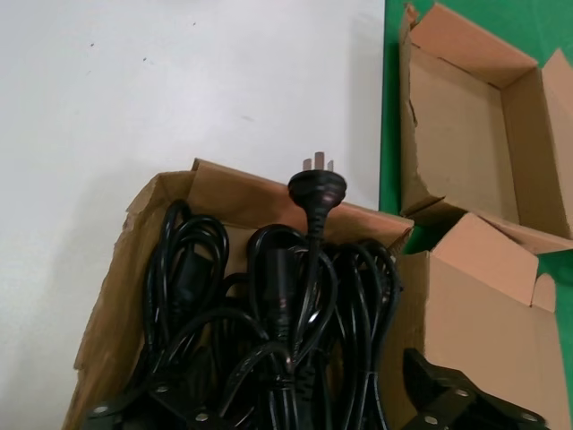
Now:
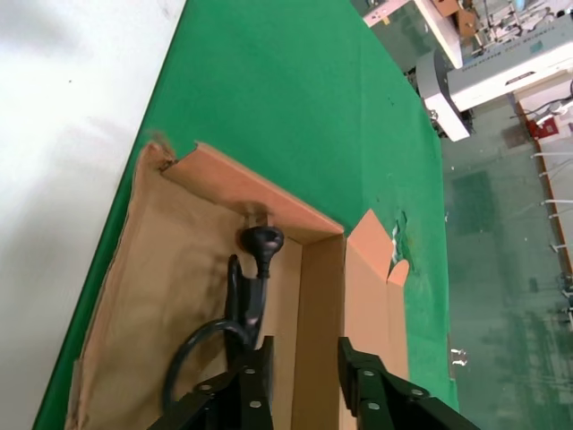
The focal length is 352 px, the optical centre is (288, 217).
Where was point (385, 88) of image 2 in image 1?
out of view
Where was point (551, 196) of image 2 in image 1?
out of view
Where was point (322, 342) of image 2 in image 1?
[533, 141]
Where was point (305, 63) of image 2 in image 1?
out of view
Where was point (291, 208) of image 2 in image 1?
[493, 46]
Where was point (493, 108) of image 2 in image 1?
out of view
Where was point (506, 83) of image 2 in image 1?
out of view
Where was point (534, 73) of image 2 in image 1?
out of view
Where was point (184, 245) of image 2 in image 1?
[425, 80]
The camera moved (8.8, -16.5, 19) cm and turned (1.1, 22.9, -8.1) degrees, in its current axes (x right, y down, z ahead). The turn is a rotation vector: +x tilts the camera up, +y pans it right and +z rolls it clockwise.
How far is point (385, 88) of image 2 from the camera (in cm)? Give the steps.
In image 1: out of view, so can't triangulate
Depth ≈ 65.5 cm
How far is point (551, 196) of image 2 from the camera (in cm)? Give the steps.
In image 1: out of view, so can't triangulate
Depth ≈ 557.2 cm
